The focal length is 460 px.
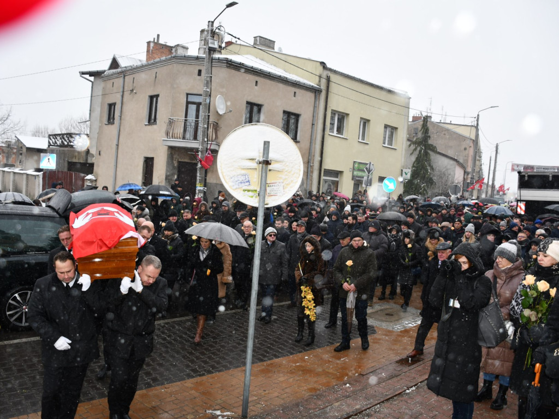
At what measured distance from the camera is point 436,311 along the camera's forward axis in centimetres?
674

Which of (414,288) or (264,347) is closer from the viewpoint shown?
(264,347)

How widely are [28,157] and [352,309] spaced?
50.0 m

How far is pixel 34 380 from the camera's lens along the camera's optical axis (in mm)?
5434

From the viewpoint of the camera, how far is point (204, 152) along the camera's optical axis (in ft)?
54.4

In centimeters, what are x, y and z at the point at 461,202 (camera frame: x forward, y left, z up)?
(2398, -947, 38)

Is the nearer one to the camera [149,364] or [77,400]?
[77,400]

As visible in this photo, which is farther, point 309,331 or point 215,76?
point 215,76

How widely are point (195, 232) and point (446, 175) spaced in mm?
42332

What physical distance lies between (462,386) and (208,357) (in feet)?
11.6

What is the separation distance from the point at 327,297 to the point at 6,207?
6.98 meters

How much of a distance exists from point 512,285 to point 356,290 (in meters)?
2.35

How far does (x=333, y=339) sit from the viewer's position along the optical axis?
26.0 ft

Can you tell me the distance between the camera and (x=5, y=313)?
6.80 meters

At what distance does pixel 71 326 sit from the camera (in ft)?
13.7

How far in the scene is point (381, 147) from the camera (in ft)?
97.1

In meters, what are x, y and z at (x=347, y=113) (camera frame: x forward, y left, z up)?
(27.08, -4.01, 5.68)

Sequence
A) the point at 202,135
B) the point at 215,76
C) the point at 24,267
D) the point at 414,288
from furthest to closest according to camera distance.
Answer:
1. the point at 215,76
2. the point at 202,135
3. the point at 414,288
4. the point at 24,267

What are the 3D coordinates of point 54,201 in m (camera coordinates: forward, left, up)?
(6.92, 3.38, 0.12)

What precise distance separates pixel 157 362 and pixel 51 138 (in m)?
33.9

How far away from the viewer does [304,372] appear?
6.36 m

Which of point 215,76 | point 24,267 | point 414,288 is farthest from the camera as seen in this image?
point 215,76

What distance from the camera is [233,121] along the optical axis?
2198 cm
